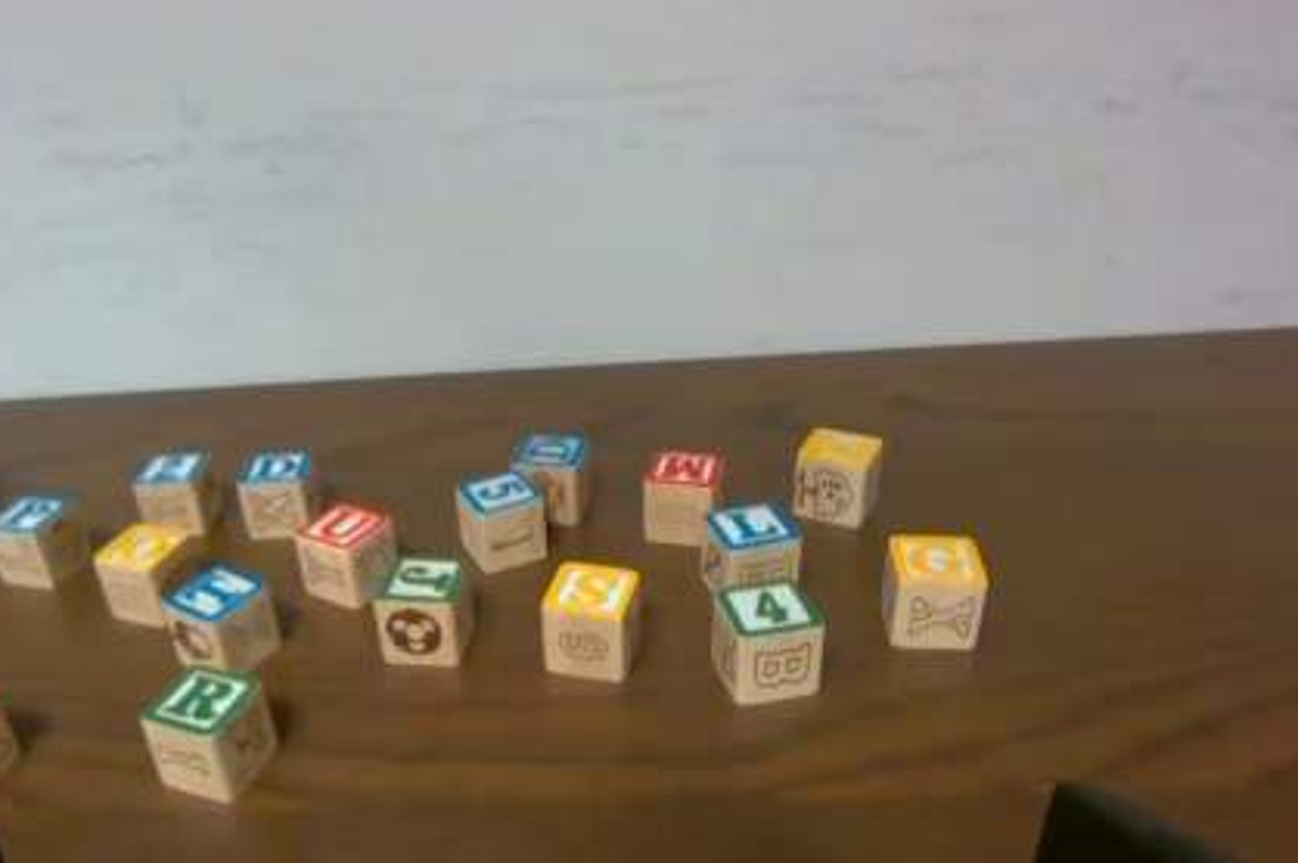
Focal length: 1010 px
(1) To centre the block at [209, 724], which direction would be productive to pan, left or right?
Solution: left
(2) Told to pick the object farther right in the photo, which should the robot choose: the cube at [594, 591] or the block at [209, 724]?
Solution: the cube
